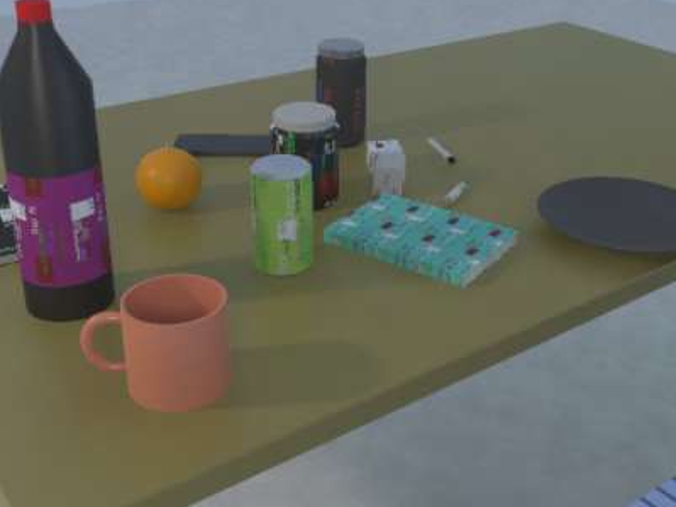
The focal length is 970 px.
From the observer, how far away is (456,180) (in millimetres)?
1321

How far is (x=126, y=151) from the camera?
4.626ft

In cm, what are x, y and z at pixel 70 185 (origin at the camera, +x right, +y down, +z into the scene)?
(-25.1, -6.5, 93.9)

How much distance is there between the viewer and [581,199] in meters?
1.25

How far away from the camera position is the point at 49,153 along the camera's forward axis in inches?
36.14

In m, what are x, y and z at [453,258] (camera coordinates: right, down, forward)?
(0.129, 0.006, 1.082)

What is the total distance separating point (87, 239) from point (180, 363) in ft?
0.66

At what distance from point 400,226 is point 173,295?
0.34 meters

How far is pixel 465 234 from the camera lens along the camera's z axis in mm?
1135

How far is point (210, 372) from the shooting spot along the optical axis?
0.86m

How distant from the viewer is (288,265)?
107.0 cm

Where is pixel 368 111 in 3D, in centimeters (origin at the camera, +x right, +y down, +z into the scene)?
(5.0, -23.2, 157.5)

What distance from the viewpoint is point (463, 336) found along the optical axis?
970 mm

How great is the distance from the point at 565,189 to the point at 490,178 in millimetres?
116

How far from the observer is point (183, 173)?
1197 mm
